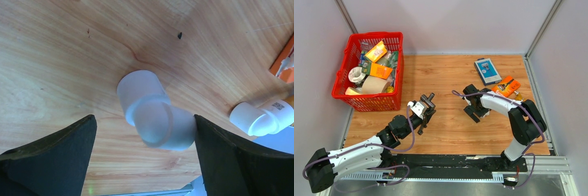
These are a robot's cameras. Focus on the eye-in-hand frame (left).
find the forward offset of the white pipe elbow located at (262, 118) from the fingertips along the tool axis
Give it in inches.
Around 1.3in.

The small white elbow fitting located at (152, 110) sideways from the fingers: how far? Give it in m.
0.012m to the right.

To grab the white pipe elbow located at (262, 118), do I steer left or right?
Right.

